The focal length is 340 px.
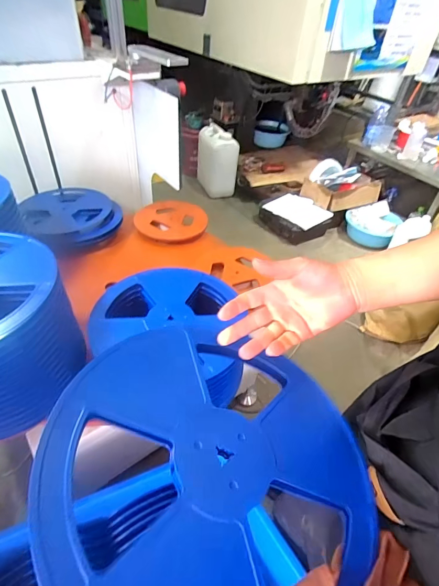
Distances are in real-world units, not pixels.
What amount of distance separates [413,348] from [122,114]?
5.146 ft

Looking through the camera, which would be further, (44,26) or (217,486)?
(44,26)

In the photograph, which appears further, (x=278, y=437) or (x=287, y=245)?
(x=287, y=245)

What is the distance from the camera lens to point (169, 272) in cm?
80.5

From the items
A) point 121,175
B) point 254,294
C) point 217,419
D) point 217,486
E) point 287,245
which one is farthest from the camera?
point 287,245

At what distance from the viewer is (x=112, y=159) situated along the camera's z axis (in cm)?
141.8

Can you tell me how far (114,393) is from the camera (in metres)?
0.344

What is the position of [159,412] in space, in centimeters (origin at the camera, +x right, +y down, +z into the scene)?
(-6.1, 12.1, 34.4)

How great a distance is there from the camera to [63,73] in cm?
116.8

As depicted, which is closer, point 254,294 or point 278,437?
point 278,437

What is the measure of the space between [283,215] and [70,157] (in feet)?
4.095

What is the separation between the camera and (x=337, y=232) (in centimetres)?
231.7

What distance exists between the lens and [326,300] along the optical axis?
382 mm

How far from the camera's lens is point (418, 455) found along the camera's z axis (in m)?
0.343

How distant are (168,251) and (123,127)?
55.8 centimetres

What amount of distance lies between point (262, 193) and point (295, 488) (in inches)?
90.69

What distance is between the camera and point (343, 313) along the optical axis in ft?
1.250

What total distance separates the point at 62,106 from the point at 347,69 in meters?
1.666

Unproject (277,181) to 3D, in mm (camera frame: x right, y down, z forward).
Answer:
(423, -809, 2458)

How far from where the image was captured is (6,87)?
43.30 inches

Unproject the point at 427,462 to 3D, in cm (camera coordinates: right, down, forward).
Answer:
(20.4, 16.6, 33.4)

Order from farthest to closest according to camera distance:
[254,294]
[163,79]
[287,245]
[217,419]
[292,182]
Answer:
[292,182]
[287,245]
[163,79]
[254,294]
[217,419]

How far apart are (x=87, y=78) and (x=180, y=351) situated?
1240 millimetres
